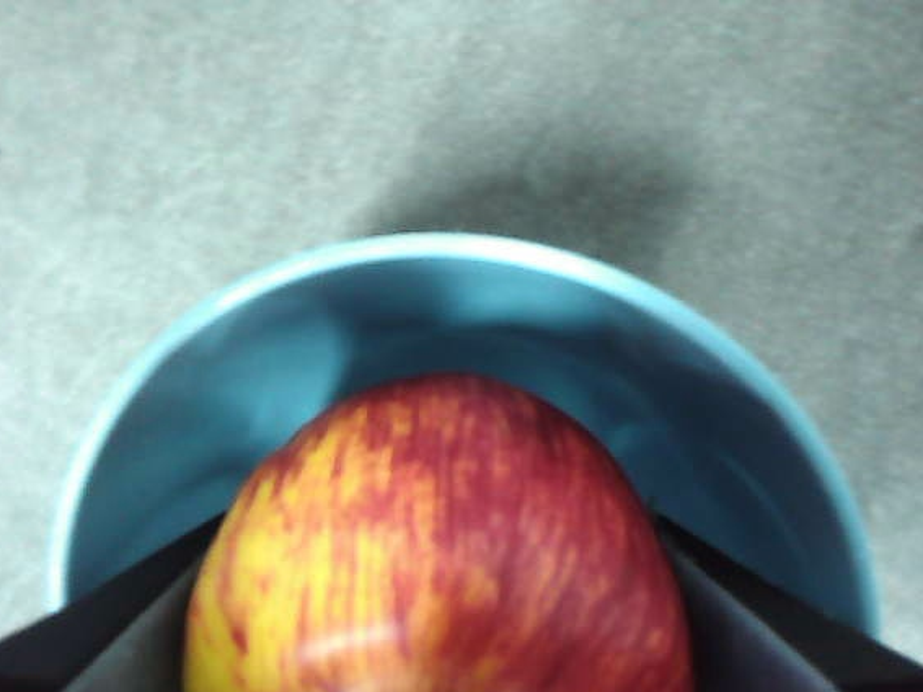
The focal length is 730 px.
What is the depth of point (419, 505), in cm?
8.6
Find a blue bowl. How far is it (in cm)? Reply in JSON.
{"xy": [710, 436], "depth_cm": 13.0}
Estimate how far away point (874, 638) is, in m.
0.10
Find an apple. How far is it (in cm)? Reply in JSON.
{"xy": [444, 555], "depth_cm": 8.3}
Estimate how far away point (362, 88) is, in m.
0.15
